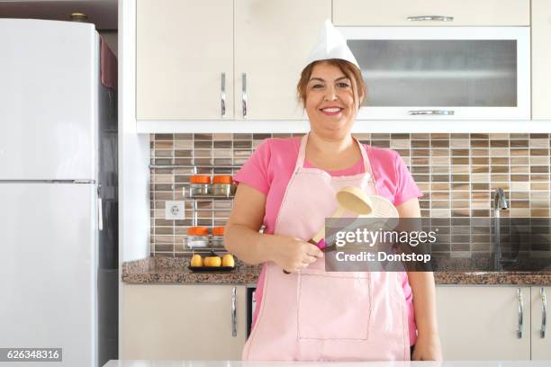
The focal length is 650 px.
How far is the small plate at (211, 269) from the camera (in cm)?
264.8
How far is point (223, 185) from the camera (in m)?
2.91
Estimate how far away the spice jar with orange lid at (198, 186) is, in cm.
292.2
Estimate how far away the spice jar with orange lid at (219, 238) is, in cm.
295.9
